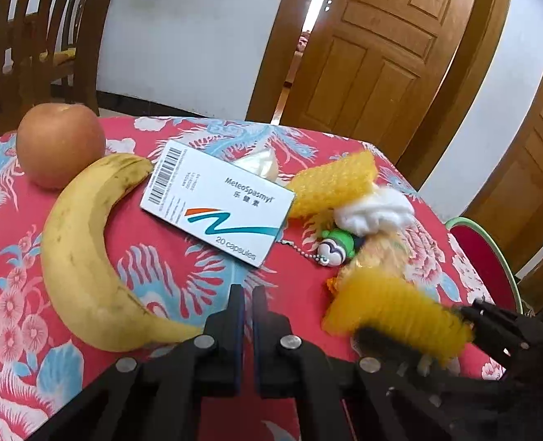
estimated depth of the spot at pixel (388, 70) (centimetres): 110.7
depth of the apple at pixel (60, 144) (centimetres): 11.6
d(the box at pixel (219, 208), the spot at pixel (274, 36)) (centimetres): 110.4
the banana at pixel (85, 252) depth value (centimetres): 9.3
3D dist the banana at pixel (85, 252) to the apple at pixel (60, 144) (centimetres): 8.5
